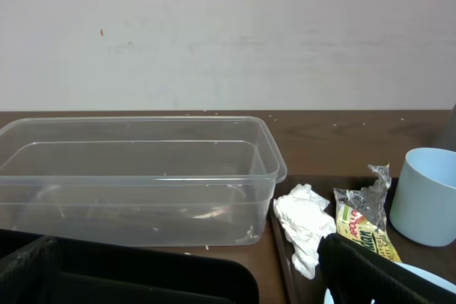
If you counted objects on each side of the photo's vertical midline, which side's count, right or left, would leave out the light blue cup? Left.
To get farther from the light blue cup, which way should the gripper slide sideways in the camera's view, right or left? Left.
